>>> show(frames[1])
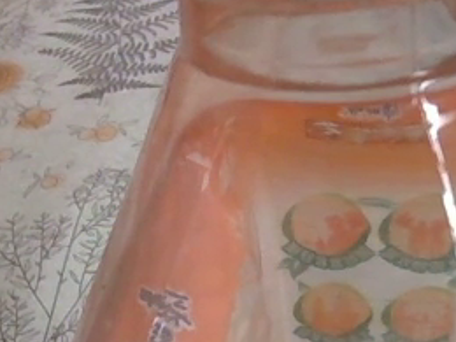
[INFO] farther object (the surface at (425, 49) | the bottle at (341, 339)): the surface at (425, 49)
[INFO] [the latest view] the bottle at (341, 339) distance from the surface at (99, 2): 33.2 cm
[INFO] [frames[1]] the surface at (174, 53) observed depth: 41.3 cm
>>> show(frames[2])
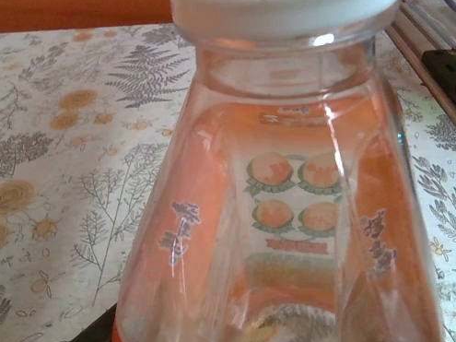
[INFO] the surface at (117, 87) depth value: 41.6 cm
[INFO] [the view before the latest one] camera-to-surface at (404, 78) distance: 32.4 cm
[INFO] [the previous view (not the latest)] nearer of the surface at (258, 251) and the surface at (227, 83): the surface at (258, 251)
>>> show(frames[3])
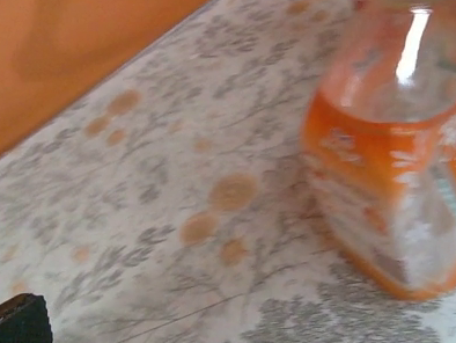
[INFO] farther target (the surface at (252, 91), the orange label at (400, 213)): the surface at (252, 91)
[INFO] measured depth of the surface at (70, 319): 34.5 cm
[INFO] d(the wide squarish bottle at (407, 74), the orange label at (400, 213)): 5.8 cm
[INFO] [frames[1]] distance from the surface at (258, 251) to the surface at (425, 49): 14.6 cm
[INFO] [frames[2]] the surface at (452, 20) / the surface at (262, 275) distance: 48.7 cm
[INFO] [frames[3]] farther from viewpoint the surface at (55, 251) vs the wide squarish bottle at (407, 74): the surface at (55, 251)
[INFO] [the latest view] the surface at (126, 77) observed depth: 53.8 cm
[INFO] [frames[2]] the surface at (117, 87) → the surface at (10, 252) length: 22.2 cm
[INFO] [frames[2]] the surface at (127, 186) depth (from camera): 29.5 cm
